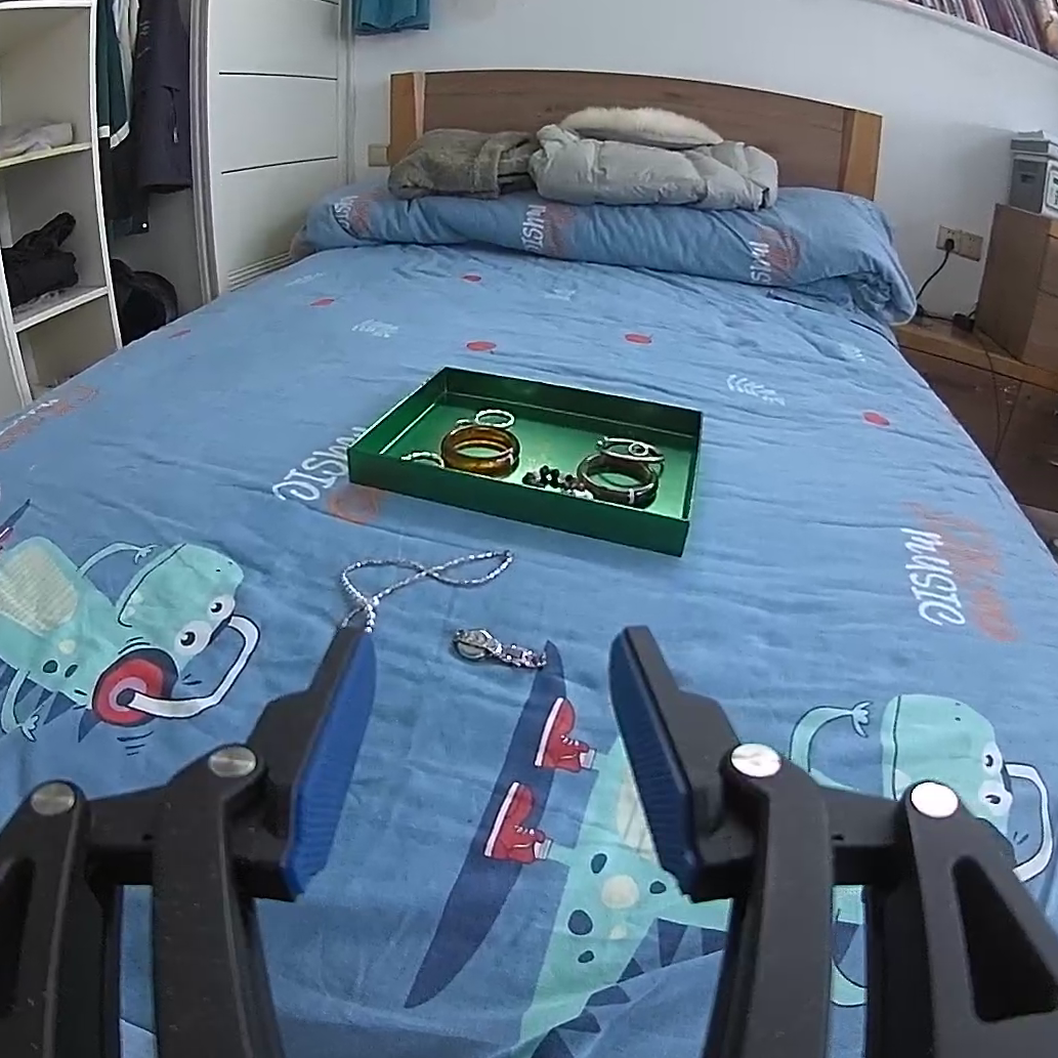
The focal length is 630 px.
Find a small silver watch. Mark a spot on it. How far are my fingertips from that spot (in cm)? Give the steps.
Where the fingertips would meet: at (498, 647), depth ≈ 12.9 cm
Small silver watch: at (496, 649), depth ≈ 39.3 cm
Ahead = object depth - fingertip depth = 39.3 - 12.9 = 26.4 cm
Right of the fingertips ≈ 0.1 cm
Down from the fingertips ≈ 7.6 cm
Distance = √(ahead² + right² + down²) = √(26.4² + 0.1² + 7.6²) = 27.5 cm
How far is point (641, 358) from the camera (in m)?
0.869
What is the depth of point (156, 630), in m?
0.405
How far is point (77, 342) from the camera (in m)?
1.425
